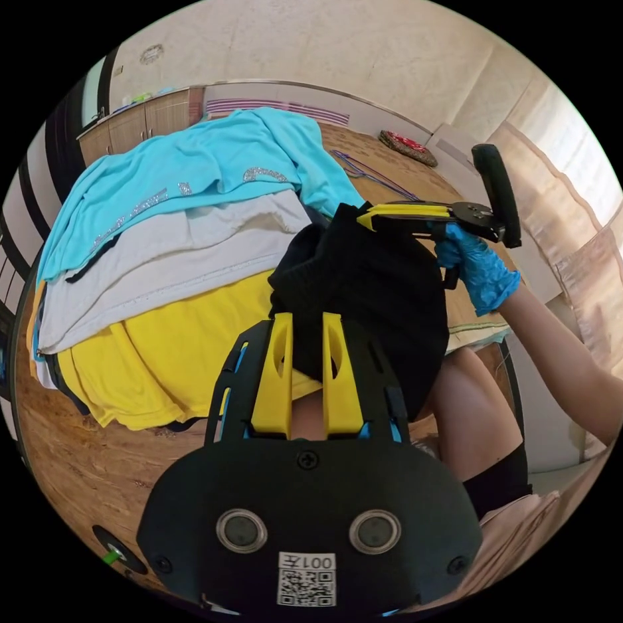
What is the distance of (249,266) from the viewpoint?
0.775 ft

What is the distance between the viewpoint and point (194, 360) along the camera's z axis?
18.7 centimetres

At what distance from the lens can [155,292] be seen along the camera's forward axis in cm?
17.9

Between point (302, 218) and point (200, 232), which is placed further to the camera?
point (302, 218)

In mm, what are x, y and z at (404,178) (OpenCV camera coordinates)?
(519, -759, 825)

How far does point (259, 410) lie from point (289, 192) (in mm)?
367

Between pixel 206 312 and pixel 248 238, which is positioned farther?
pixel 248 238

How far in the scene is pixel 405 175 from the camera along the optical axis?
87.5cm

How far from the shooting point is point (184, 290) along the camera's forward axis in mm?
196

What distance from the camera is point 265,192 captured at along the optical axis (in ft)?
0.918

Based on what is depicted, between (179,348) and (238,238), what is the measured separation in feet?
0.540

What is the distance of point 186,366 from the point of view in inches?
7.21

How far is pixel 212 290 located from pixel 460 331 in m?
0.481

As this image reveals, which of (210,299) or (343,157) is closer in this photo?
(210,299)

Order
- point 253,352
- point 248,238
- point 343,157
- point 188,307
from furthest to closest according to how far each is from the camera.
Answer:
point 343,157 → point 248,238 → point 188,307 → point 253,352

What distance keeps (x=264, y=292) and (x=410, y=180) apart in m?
1.154

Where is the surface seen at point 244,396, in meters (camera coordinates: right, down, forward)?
(-0.028, 0.035, 0.069)

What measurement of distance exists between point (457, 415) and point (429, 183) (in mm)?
1413

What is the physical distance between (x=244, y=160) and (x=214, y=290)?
27.4cm

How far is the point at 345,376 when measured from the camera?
0.079 metres

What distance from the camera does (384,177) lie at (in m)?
0.702

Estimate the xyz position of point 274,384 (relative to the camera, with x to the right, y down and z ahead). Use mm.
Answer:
(-16, 31, 75)

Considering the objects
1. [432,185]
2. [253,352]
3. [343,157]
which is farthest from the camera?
[432,185]
